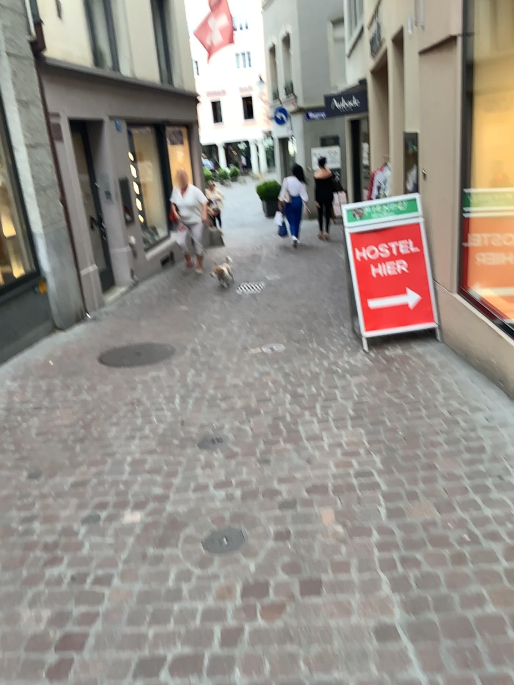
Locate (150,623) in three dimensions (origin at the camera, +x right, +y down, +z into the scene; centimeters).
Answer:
(-37, 101, 200)

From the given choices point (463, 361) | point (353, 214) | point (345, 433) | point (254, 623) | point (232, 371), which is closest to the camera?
point (254, 623)

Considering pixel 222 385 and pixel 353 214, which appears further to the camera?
pixel 353 214

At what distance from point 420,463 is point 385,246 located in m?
2.33

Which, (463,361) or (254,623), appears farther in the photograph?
(463,361)

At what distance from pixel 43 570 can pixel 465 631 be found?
162 cm

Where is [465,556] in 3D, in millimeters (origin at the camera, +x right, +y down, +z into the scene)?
(783, 827, 2137)

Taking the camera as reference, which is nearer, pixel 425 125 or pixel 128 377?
pixel 425 125

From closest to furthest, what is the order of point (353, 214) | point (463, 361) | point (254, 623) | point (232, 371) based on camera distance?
point (254, 623) → point (463, 361) → point (232, 371) → point (353, 214)

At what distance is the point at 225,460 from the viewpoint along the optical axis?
3090mm

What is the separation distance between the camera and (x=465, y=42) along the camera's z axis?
3.82 meters

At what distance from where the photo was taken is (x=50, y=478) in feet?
10.1

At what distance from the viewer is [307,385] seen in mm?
4004

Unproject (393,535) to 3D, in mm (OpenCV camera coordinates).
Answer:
(555, 807, 2309)

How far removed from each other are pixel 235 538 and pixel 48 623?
2.55 ft

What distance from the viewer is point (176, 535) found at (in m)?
2.49

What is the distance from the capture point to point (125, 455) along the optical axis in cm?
326

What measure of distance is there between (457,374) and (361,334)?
42.1 inches

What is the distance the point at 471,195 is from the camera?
460cm

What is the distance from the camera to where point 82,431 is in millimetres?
3627

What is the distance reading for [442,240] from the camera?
4363 mm

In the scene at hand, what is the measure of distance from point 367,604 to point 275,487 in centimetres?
86

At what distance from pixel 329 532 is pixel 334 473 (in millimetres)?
461
